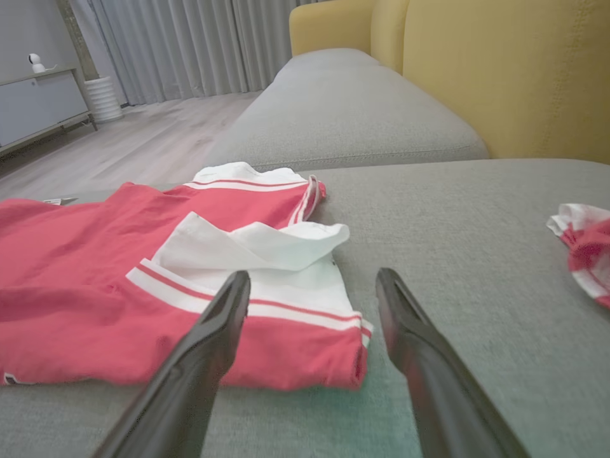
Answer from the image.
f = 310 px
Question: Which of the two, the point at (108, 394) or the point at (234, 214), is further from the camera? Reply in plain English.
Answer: Farther: the point at (234, 214)

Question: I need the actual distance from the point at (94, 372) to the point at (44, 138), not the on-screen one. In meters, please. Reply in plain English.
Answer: Around 3.210 m.

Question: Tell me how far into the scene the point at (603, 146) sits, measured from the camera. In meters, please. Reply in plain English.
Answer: 0.452 m.

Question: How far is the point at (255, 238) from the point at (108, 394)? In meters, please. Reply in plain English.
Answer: Estimated: 0.118 m.

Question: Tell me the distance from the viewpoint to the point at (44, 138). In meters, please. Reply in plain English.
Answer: 2.537 m.

